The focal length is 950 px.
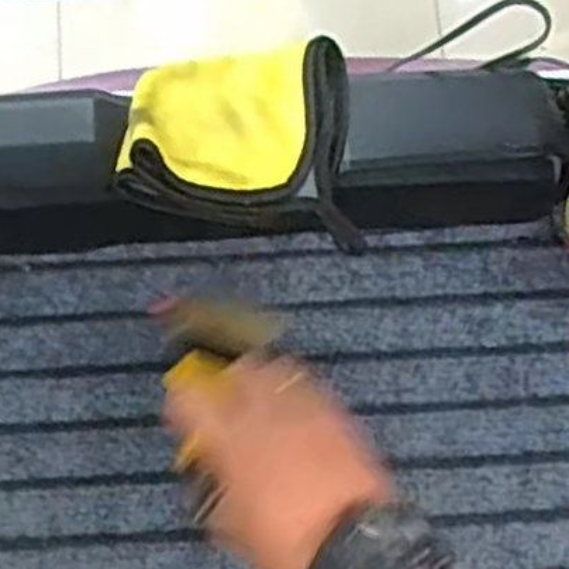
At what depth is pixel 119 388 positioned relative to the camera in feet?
1.951

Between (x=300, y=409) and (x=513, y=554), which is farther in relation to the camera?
(x=513, y=554)

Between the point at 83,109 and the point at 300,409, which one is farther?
the point at 83,109

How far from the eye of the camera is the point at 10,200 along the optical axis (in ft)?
1.787

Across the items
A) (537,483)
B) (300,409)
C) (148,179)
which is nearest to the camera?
(300,409)

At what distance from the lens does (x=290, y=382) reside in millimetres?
499

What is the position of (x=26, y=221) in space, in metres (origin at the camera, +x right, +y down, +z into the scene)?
(-0.169, -0.041, 0.617)

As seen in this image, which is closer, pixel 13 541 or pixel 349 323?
pixel 13 541

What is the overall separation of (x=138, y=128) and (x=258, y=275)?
0.135 meters

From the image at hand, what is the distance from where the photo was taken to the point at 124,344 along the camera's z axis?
1.984ft

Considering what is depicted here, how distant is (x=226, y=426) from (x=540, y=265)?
10.38 inches

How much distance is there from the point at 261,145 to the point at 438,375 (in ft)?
0.612

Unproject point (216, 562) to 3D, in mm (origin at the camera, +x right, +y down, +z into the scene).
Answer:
(-41, 169, 570)

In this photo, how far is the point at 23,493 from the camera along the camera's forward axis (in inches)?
22.49

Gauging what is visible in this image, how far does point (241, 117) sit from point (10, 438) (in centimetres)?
24.3

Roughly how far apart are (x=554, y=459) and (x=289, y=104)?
274mm

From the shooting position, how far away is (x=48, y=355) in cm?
59.5

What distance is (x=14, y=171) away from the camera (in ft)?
1.844

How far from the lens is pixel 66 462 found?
0.580 meters

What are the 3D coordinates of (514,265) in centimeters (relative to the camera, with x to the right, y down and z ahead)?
(14.9, -1.2, 63.6)

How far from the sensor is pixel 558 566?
0.586 m

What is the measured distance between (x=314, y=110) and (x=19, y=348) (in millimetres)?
235

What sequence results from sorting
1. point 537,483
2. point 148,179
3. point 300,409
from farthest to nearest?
point 537,483 > point 148,179 > point 300,409
